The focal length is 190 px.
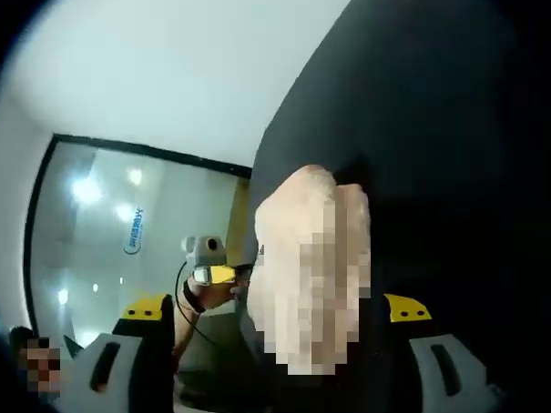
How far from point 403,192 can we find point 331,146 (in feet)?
0.39

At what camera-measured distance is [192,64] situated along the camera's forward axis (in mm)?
408

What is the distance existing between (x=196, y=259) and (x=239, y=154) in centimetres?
68.1

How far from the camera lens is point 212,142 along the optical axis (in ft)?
2.69

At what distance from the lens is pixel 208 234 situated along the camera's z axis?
36.85 inches

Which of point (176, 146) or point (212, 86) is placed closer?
point (212, 86)

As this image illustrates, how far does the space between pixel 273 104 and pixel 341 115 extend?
1.472 ft

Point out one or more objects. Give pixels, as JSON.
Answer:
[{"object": "glass partition", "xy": [107, 218]}, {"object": "towel", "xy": [303, 205]}]

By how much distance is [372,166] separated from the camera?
13.5cm

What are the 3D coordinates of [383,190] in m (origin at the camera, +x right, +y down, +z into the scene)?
(0.076, -0.011, 0.120)

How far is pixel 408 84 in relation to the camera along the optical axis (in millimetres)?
98

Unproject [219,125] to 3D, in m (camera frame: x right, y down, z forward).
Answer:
(-0.222, -0.325, 0.697)

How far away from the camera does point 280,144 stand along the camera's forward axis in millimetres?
437

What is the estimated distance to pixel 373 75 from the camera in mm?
140

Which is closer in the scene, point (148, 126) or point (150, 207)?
point (148, 126)

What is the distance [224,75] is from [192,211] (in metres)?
0.68

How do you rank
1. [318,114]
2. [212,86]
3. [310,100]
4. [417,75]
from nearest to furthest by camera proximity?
[417,75], [318,114], [310,100], [212,86]

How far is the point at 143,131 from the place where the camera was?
0.73m
